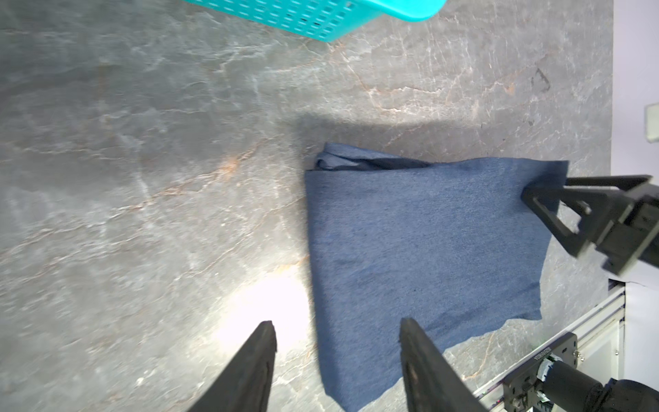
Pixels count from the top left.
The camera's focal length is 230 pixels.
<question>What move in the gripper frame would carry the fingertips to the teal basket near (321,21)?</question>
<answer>0.2 in left; 4.9 in up; 6.1 in forward</answer>
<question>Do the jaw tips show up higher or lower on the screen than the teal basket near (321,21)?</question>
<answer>lower</answer>
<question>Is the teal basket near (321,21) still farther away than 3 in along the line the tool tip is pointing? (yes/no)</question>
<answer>yes</answer>
